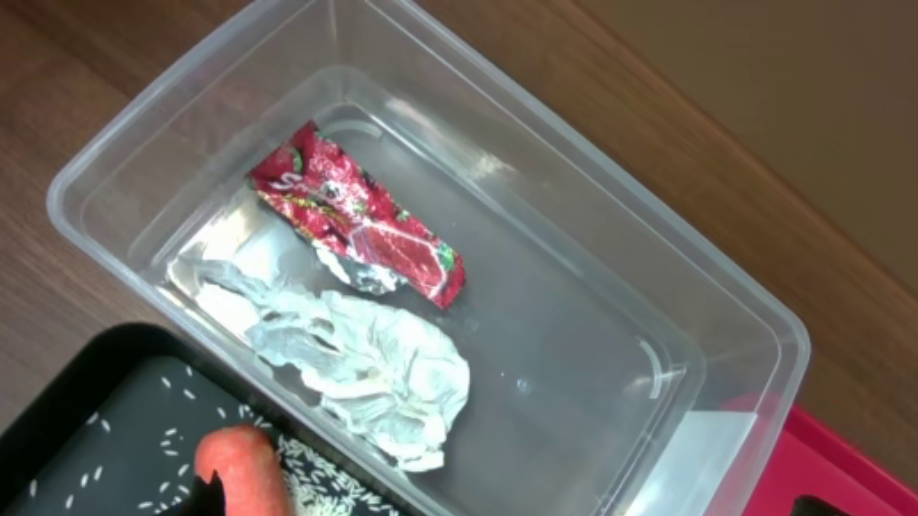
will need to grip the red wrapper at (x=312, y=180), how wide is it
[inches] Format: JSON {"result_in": 1.9}
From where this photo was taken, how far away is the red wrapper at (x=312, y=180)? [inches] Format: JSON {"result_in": 13.6}
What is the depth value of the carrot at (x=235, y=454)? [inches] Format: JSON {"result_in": 11.1}
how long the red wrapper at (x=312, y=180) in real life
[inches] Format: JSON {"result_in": 5.4}
